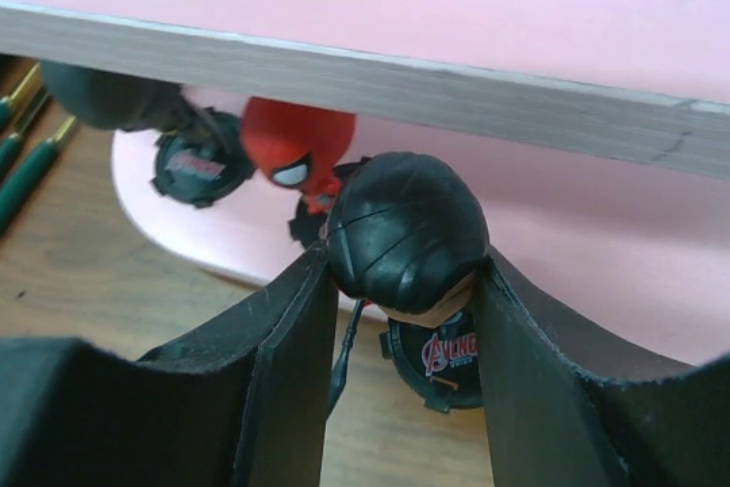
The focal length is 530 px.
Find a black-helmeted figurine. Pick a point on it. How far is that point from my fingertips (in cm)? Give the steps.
Where the fingertips would meet: pixel (404, 253), depth ~ 14.9 cm
Black-helmeted figurine: pixel (406, 222), depth ~ 11.4 cm
Forward = object depth - fingertip depth = 11.4 - 14.9 = -3.5 cm
Right of the fingertips ~ 0.1 cm
Down from the fingertips ~ -1.1 cm
Distance = sqrt(forward**2 + right**2 + down**2) = sqrt((-3.5)**2 + 0.1**2 + (-1.1)**2) = 3.7 cm
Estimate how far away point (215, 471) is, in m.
0.058
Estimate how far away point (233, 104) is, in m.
0.293
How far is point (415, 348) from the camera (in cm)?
18.8
